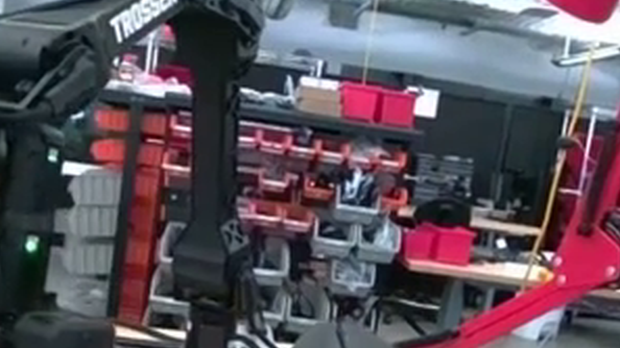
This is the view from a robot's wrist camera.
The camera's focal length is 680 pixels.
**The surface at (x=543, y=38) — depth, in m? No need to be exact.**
approx. 5.11 m

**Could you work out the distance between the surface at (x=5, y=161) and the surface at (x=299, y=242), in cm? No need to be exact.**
approx. 202 cm

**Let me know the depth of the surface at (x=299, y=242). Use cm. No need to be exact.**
approx. 240 cm

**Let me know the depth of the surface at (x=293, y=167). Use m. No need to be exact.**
approx. 2.38 m

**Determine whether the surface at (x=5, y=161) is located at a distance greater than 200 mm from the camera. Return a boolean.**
true

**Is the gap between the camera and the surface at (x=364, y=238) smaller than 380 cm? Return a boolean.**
true

